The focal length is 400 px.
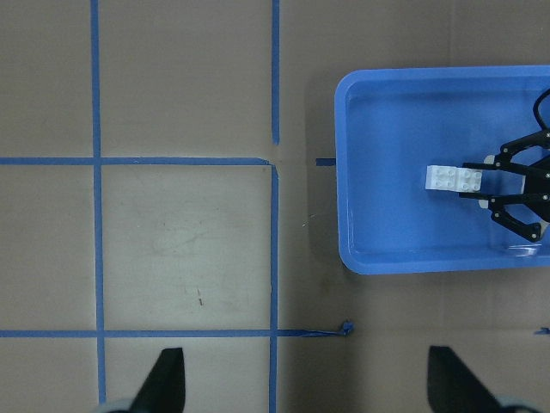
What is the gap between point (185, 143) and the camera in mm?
539

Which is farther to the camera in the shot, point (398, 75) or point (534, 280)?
point (534, 280)

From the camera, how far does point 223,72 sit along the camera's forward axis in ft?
1.754

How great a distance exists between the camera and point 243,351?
1.831 ft

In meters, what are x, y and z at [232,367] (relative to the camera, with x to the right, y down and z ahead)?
(-0.065, 0.228, 0.559)

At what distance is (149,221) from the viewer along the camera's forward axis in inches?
21.44

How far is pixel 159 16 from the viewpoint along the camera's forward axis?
528mm

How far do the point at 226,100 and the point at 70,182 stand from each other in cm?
23.9

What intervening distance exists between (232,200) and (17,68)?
13.22 inches

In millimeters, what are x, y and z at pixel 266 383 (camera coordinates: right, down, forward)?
(-17, 251, 562)

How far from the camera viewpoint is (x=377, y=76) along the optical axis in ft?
1.665

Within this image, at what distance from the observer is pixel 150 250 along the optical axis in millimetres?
547

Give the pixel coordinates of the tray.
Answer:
[387,214]

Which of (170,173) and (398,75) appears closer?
(398,75)

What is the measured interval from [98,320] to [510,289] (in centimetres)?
58.0

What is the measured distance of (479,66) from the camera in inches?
19.96

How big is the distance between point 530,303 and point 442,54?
37.0 cm
